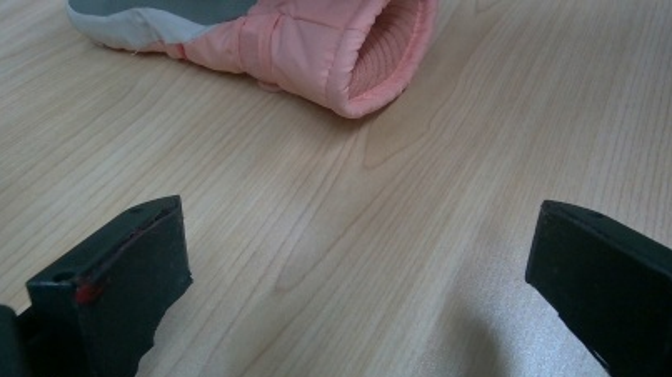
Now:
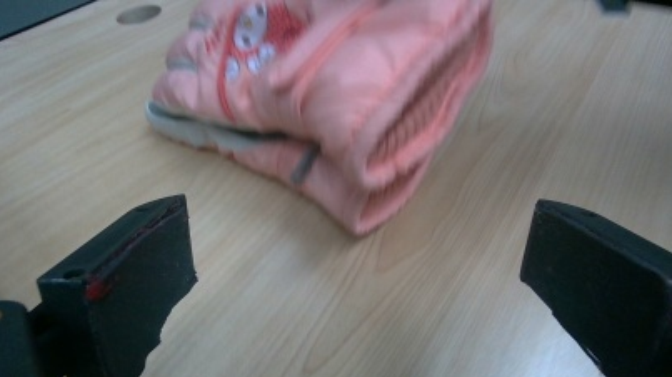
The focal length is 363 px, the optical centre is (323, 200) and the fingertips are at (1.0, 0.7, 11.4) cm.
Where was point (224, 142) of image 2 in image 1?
[171, 33]
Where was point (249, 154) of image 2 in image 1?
[203, 41]
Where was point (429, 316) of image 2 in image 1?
[432, 214]
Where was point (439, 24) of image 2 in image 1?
out of view
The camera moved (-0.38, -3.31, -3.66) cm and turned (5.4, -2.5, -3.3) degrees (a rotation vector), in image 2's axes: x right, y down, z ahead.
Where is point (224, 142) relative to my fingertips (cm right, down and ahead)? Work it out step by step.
In image 1: (171, 33)
Lens distortion: small
Without the rotation = (171, 33) rotated by (-5.4, 2.5, 3.3) degrees = (203, 68)
Parallax in y = 68 - 142 = -74 px
Pixels from centre = 68 - 200 = -132 px
Depth = (focal length * move down - pixels from centre * move ahead) / parallax = (363 * (-3.31) - (-132) * (-3.66)) / (-74) = (-1201.53 - 483.12) / (-74) = -1684.65 / (-74) = 22.8 cm
Right of the camera = (x - centre x) * depth / focal length = (224 - 323) * 22.8 / 363 = -6.2 cm
Down from the camera = (y - centre y) * depth / focal length = (142 - 200) * 22.8 / 363 = -3.6 cm
From the fingertips = (right, down, depth) - fingertips = (-6.2, -3.6, 22.8) - (1.0, 0.7, 11.4) = (-7.2, -4.3, 11.4) cm
Between the fingers? no
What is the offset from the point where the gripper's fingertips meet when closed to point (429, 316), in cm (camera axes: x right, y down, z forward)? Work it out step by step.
In image 1: (432, 214)
Lens distortion: small
Without the rotation = (432, 214) rotated by (-5.4, 2.5, 3.3) degrees = (449, 256)
Parallax in y = 256 - 316 = -60 px
Pixels from centre = 256 - 200 = 56 px
Depth = (focal length * move down - pixels from centre * move ahead) / parallax = (363 * (-3.31) - 56 * (-3.66)) / (-60) = (-1201.53 - (-204.96)) / (-60) = -996.57 / (-60) = 16.6 cm
Right of the camera = (x - centre x) * depth / focal length = (429 - 323) * 16.6 / 363 = 4.8 cm
Down from the camera = (y - centre y) * depth / focal length = (316 - 200) * 16.6 / 363 = 5.3 cm
From the fingertips = (right, down, depth) - fingertips = (4.8, 5.3, 16.6) - (1.0, 0.7, 11.4) = (3.8, 4.6, 5.2) cm
Between the fingers? no
